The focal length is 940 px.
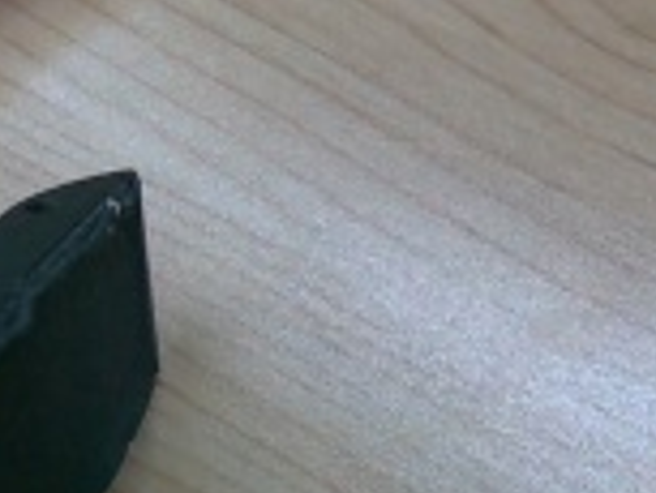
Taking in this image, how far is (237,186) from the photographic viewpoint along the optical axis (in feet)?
0.377

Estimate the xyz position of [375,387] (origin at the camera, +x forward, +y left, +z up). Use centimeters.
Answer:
(10.3, -0.5, -1.5)

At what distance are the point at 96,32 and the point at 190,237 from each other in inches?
1.34

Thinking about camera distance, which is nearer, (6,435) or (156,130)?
(6,435)

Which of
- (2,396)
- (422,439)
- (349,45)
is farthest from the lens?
(349,45)

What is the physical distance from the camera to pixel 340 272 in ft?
0.357

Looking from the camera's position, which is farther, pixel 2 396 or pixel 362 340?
pixel 362 340

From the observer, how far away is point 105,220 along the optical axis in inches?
3.26

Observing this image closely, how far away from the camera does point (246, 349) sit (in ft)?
0.350

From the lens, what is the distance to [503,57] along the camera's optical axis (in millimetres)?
117

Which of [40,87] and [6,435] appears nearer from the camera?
[6,435]

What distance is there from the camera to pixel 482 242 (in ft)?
0.354

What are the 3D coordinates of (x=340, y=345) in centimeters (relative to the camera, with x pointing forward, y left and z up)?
(10.6, -0.2, -1.1)

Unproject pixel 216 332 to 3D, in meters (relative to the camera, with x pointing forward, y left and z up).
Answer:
(0.108, 0.012, -0.009)

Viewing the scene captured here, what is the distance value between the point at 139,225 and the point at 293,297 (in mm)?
25

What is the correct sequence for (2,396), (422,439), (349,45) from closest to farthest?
(2,396)
(422,439)
(349,45)

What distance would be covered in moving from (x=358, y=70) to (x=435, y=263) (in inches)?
1.12

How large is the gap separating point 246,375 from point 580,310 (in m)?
0.038

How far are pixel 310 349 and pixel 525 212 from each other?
0.096ft

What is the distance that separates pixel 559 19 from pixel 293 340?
0.054 m

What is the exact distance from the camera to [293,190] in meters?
0.114

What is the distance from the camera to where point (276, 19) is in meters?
0.124

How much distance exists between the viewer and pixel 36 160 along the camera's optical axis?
12.0 cm
